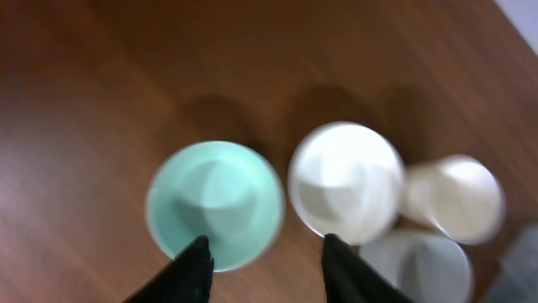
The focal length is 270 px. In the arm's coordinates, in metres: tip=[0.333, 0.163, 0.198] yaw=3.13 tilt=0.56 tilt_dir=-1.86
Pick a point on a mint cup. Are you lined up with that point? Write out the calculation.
Mint cup: pixel (215, 197)
Spot straight below the gripper: (237, 196)
Error right in the image ≈ -0.024 m
Error up in the image ≈ 0.001 m
Image right, in the arm's axes = (cos(yaw), sin(yaw)) = (cos(3.13), sin(3.13)) = (-1.000, 0.012)
Image up, in the arm's axes = (-sin(yaw), cos(yaw)) = (-0.012, -1.000)
Move = error right · image right + error up · image up = -0.024 · (-1.000, 0.012) + 0.001 · (-0.012, -1.000) = (0.024, -0.001) m
Target = tip + move = (0.333, 0.163) + (0.024, -0.001) = (0.357, 0.162) m
Length of the move = √(0.024² + (-0.001)²) = 0.024 m
Lined up (within 0.02 m)? 0.024 ≥ 0.02, so no
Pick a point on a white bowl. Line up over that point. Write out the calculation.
White bowl: pixel (346, 167)
Spot straight below the gripper: (237, 196)
Error right in the image ≈ 0.128 m
Error up in the image ≈ 0.034 m
Image right, in the arm's axes = (cos(yaw), sin(yaw)) = (cos(3.13), sin(3.13)) = (-1.000, 0.012)
Image up, in the arm's axes = (-sin(yaw), cos(yaw)) = (-0.012, -1.000)
Move = error right · image right + error up · image up = 0.128 · (-1.000, 0.012) + 0.034 · (-0.012, -1.000) = (-0.128, -0.032) m
Target = tip + move = (0.333, 0.163) + (-0.128, -0.032) = (0.205, 0.131) m
Length of the move = √((-0.128)² + (-0.032)²) = 0.132 m
Lined up already (within 0.02 m)? 0.132 ≥ 0.02, so no
